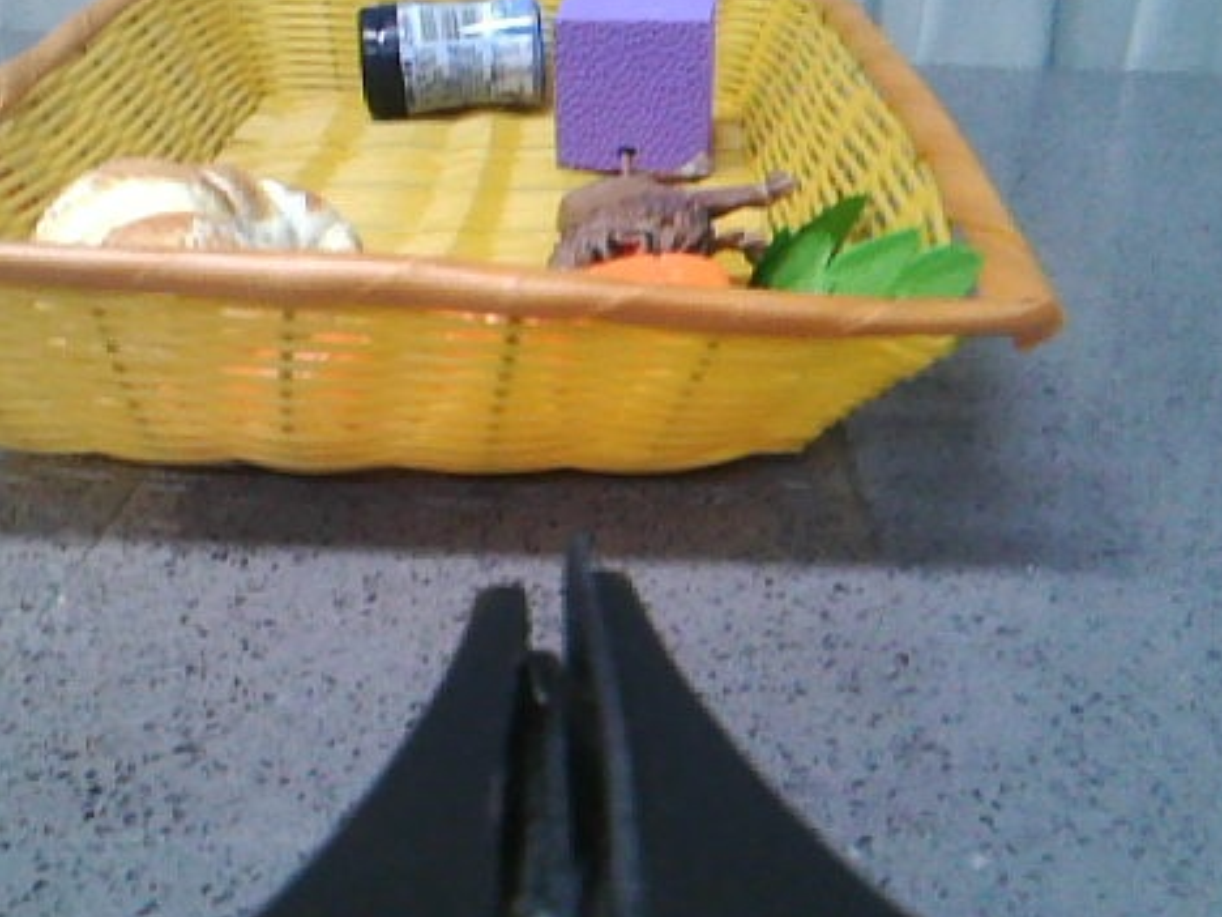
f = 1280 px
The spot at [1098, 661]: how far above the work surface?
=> 0.0 cm.
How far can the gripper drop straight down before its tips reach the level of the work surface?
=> 8.9 cm.
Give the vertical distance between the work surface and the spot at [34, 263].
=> 7.2 cm.
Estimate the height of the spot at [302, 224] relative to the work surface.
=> 3.8 cm.
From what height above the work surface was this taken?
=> 16.7 cm.
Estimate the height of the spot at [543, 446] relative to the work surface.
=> 2.1 cm.
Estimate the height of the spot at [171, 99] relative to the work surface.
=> 3.3 cm.
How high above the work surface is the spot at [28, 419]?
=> 2.6 cm.
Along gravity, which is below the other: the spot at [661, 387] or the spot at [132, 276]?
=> The spot at [661, 387].
